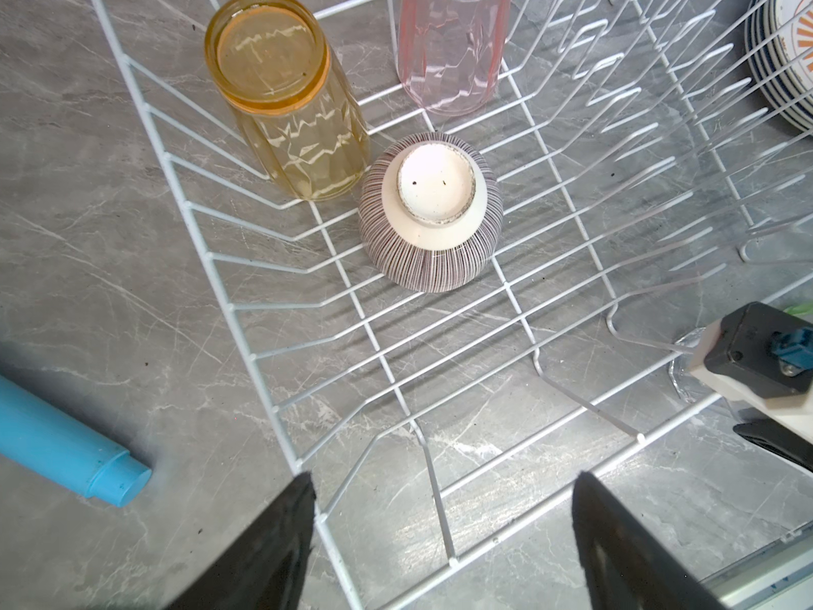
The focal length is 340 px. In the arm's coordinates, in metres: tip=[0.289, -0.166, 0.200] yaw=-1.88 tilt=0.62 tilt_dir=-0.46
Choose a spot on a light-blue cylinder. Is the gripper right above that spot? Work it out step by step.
Light-blue cylinder: pixel (49, 428)
Where the gripper would land: (417, 401)
Gap right in the picture ≈ -0.244 m
Gap up in the picture ≈ -0.009 m
Picture right, in the arm's axes = (cos(yaw), sin(yaw)) = (cos(-1.88), sin(-1.88)) = (-0.304, -0.953)
Picture up, in the arm's axes = (-sin(yaw), cos(yaw)) = (0.953, -0.304)
Move = gap right * picture right + gap up * picture up = -0.244 * (-0.304, -0.953) + (-0.009) * (0.953, -0.304) = (0.066, 0.235) m
Goal = tip + move = (0.289, -0.166) + (0.066, 0.235) = (0.355, 0.069) m
Length of the move = sqrt(0.066^2 + 0.235^2) = 0.244 m
Lined up (within 0.02 m)? 0.244 >= 0.02, so no
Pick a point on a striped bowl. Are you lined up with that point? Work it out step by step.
Striped bowl: pixel (431, 210)
Where the gripper would land: (417, 401)
Gap right in the picture ≈ 0.005 m
Gap up in the picture ≈ 0.119 m
Picture right, in the arm's axes = (cos(yaw), sin(yaw)) = (cos(-1.88), sin(-1.88)) = (-0.304, -0.953)
Picture up, in the arm's axes = (-sin(yaw), cos(yaw)) = (0.953, -0.304)
Move = gap right * picture right + gap up * picture up = 0.005 * (-0.304, -0.953) + 0.119 * (0.953, -0.304) = (0.112, -0.041) m
Goal = tip + move = (0.289, -0.166) + (0.112, -0.041) = (0.401, -0.207) m
Length of the move = sqrt(0.112^2 + (-0.041)^2) = 0.119 m
Lined up (within 0.02 m)? 0.119 >= 0.02, so no
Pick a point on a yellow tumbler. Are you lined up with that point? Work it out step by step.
Yellow tumbler: pixel (286, 100)
Where the gripper would land: (417, 401)
Gap right in the picture ≈ -0.073 m
Gap up in the picture ≈ 0.159 m
Picture right, in the arm's axes = (cos(yaw), sin(yaw)) = (cos(-1.88), sin(-1.88)) = (-0.304, -0.953)
Picture up, in the arm's axes = (-sin(yaw), cos(yaw)) = (0.953, -0.304)
Move = gap right * picture right + gap up * picture up = -0.073 * (-0.304, -0.953) + 0.159 * (0.953, -0.304) = (0.174, 0.021) m
Goal = tip + move = (0.289, -0.166) + (0.174, 0.021) = (0.463, -0.145) m
Length of the move = sqrt(0.174^2 + 0.021^2) = 0.175 m
Lined up (within 0.02 m)? 0.175 >= 0.02, so no
